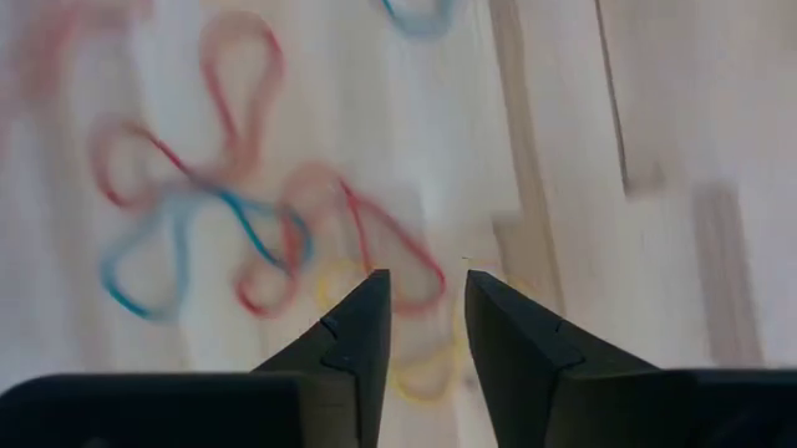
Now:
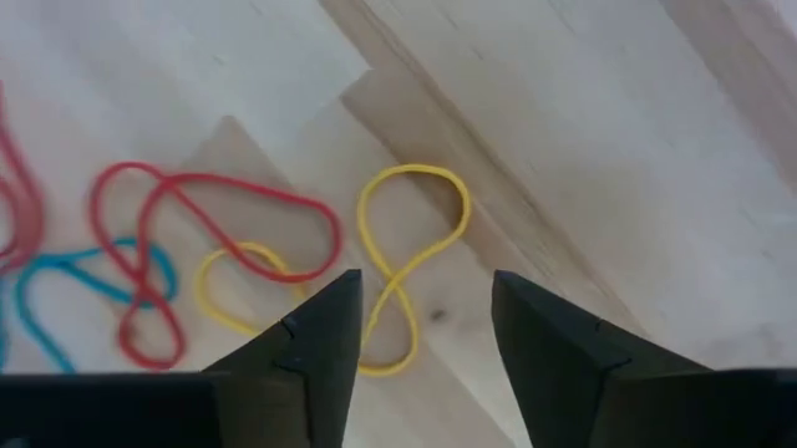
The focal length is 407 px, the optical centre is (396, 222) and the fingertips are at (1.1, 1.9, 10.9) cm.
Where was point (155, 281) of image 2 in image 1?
[299, 254]
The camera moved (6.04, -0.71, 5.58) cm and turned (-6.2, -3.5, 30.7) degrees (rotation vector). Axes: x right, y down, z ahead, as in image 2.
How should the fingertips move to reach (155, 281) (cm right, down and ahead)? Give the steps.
Match in image 1: (299, 254)
Lens distortion: small
Without the rotation = (299, 254) rotated by (6.2, 3.5, -30.7) degrees = (342, 250)
Parallax in x = 342 - 155 = 187 px
Pixels from centre = 342 - 396 = -54 px
Depth = (focal length × move right - pixels from centre × move ahead) / parallax = (407 × 6.04 - (-54) × 5.58) / 187 = (2458.28 - (-301.32)) / 187 = 2759.6 / 187 = 14.8 cm
Right of the camera = (x - centre x) × depth / focal length = (155 - 396) × 14.8 / 407 = -8.8 cm
Down from the camera = (y - centre y) × depth / focal length = (281 - 222) × 14.8 / 407 = 2.1 cm
Offset = (right, down, depth) - fingertips = (-8.8, 2.1, 14.8) - (1.1, 1.9, 10.9) = (-9.9, 0.2, 3.9) cm
Is that point where the fingertips would close? no
